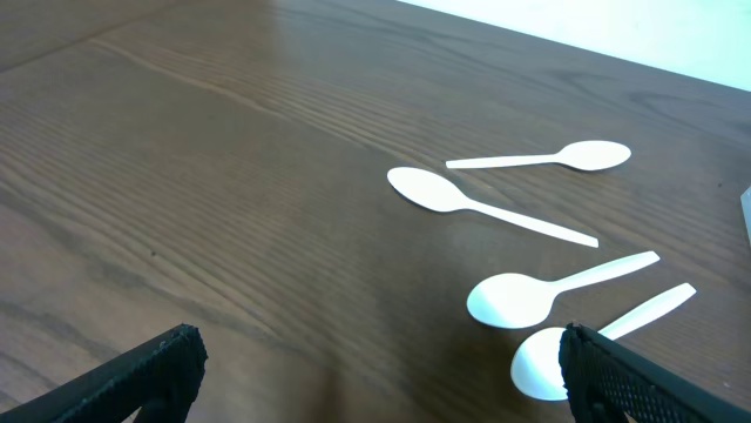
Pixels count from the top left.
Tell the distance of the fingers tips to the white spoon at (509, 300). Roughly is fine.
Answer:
~7 inches.
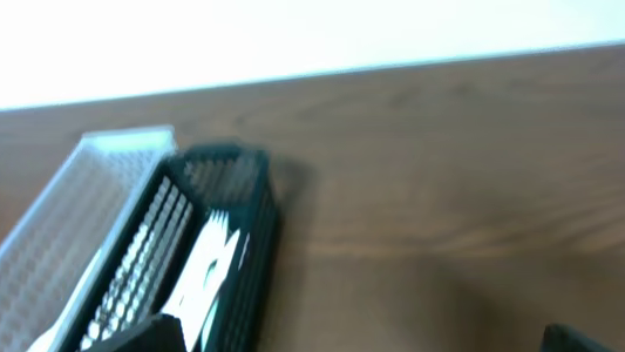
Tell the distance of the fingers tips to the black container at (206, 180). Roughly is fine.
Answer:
~15 inches.
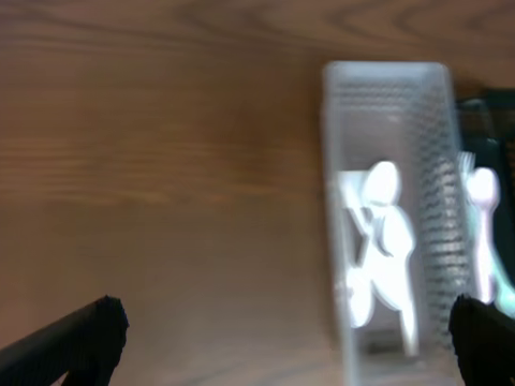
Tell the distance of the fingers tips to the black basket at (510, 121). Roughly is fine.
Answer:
~16 inches.
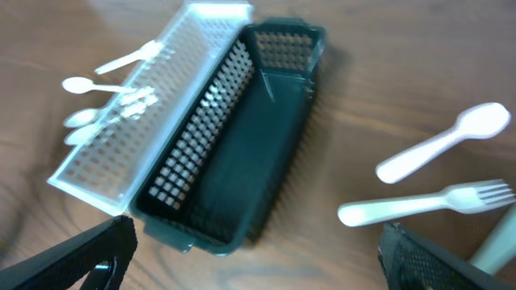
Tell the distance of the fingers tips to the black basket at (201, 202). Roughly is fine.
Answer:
~10 inches.
